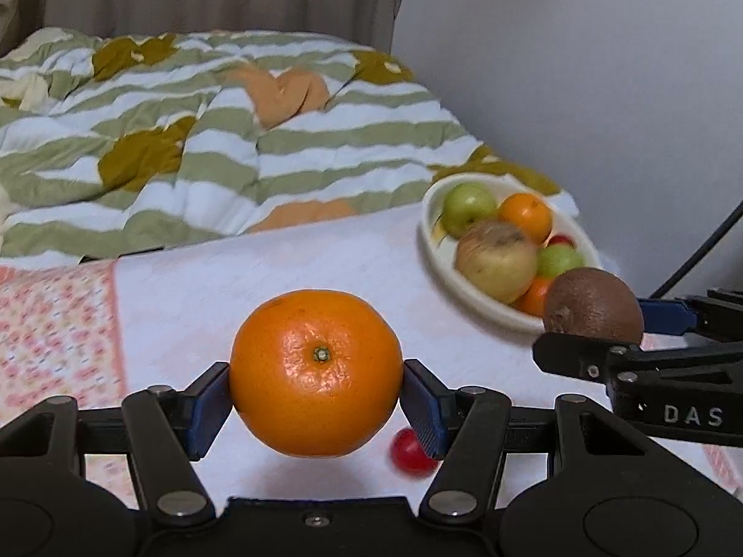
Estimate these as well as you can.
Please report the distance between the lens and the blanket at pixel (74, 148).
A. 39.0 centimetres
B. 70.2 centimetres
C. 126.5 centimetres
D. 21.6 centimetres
B
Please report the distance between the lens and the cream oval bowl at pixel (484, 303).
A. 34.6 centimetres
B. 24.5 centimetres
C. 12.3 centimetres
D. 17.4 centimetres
A
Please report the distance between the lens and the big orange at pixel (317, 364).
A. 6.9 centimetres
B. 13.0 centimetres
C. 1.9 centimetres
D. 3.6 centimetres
B
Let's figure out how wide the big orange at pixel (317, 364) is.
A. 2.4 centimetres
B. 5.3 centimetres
B
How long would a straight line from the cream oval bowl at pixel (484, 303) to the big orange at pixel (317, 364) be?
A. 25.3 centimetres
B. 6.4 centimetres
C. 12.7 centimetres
A
